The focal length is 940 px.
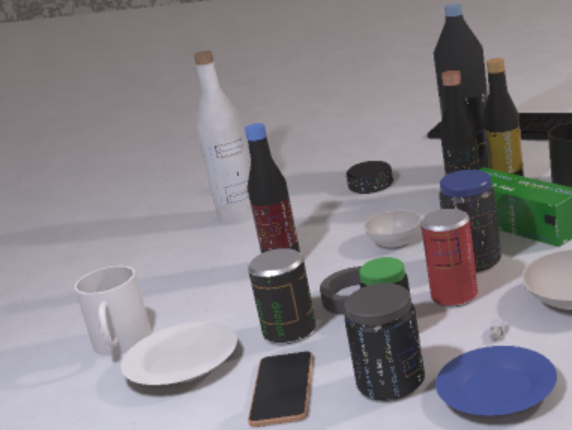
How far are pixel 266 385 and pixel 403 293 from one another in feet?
0.701

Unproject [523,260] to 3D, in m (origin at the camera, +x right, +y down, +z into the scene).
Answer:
(0.348, 0.068, 1.350)

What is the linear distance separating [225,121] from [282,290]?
47.5 cm

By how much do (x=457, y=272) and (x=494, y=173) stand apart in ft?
1.035

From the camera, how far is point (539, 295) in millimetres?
1180

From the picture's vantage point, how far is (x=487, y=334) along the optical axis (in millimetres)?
1185

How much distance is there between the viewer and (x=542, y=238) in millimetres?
1386

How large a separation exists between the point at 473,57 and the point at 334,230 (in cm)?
38.3

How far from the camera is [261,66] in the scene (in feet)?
9.056

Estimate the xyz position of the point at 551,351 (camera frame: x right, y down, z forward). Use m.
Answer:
(0.324, 0.168, 1.120)

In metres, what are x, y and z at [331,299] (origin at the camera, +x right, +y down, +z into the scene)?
(0.063, 0.118, 1.309)

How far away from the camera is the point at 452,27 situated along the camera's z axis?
1.587 meters

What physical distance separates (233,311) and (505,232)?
43.9cm

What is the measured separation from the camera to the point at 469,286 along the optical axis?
1.256 meters

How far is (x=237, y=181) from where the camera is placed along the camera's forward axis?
1.658 meters

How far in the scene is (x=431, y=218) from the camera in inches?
49.24

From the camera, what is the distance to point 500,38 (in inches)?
102.61
